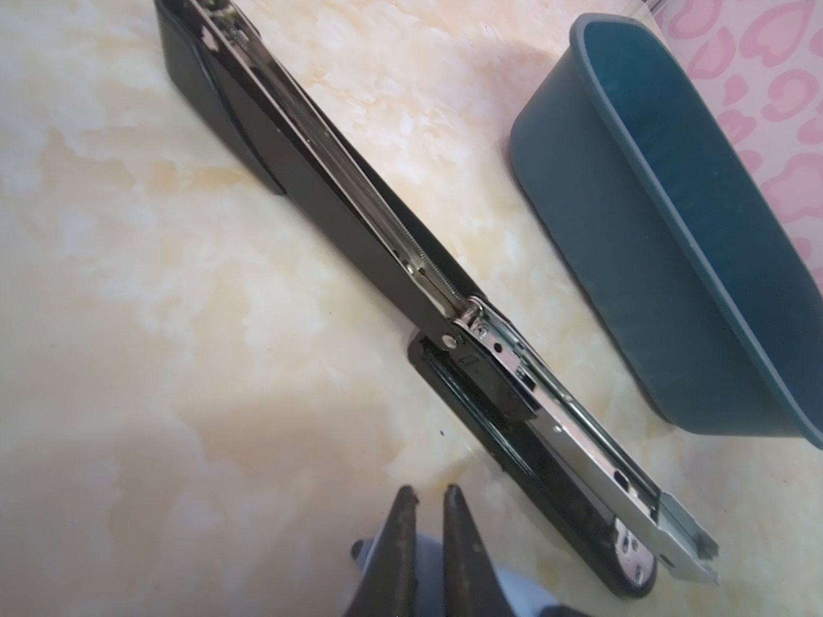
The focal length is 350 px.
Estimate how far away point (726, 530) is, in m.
0.212
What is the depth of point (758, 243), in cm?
25.4
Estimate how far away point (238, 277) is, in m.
0.118
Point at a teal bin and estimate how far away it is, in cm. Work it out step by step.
Location: (654, 213)
Opposite edges: (559, 61), (792, 435)
Apparent size = √((792 − 559)² + (435 − 61)²) = 441 px
Real size ≈ 20.1 cm
Depth = focal length × real size / apparent size = 350 × 20.1 / 441 = 16.0 cm
